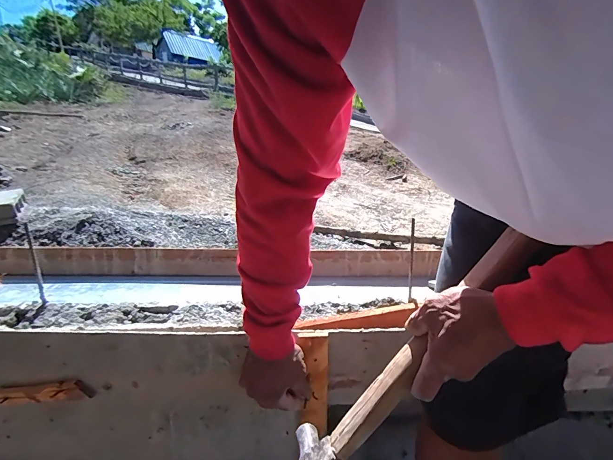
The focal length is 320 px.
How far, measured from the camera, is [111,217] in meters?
1.554

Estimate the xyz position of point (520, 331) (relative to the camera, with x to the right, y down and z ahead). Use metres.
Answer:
(0.180, 0.084, 0.263)

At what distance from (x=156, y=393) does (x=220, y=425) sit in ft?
0.352

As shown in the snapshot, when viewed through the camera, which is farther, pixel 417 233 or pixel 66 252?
pixel 417 233

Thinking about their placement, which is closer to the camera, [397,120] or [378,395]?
[397,120]

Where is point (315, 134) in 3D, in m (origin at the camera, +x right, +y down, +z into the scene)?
(0.008, -0.076, 0.256)

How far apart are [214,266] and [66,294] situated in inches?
12.39

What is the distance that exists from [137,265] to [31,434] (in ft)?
1.317

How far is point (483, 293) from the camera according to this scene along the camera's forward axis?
28.6cm

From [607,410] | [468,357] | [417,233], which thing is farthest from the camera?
[417,233]

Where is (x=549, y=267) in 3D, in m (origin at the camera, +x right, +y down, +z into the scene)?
(0.200, 0.030, 0.256)

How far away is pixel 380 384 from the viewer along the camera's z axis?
0.333 m

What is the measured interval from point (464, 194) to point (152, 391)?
0.501m

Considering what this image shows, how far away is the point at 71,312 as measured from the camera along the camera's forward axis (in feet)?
2.049

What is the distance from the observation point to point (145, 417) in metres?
0.500

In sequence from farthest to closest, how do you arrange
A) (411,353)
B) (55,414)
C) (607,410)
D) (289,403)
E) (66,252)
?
(66,252)
(607,410)
(55,414)
(289,403)
(411,353)

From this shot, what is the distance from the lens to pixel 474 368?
29.2 cm

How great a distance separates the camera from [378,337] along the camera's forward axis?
1.576ft

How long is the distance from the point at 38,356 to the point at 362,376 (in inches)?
18.50

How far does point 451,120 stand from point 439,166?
40mm

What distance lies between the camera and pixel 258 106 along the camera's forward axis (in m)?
0.278

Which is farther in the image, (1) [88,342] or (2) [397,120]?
(1) [88,342]

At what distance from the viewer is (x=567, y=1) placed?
0.402 feet
